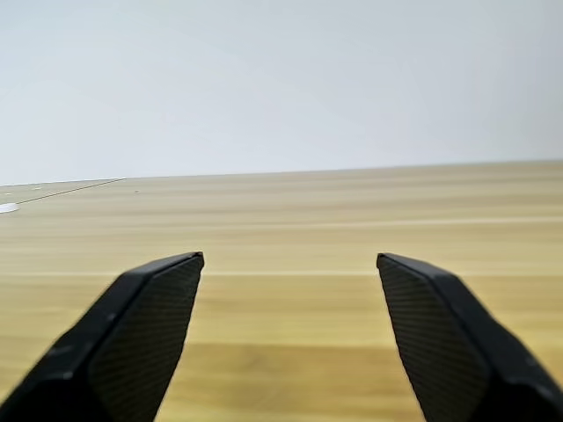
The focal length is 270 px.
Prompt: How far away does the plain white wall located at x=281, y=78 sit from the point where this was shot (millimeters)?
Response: 518 mm

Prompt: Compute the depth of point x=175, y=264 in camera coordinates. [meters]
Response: 0.082 m

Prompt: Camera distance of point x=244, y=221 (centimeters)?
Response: 34.4 cm

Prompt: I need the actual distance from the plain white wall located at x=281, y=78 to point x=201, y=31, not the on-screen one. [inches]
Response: 6.6 in

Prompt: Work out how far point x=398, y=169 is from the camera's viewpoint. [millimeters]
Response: 569 mm

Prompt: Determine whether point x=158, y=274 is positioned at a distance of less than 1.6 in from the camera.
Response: no

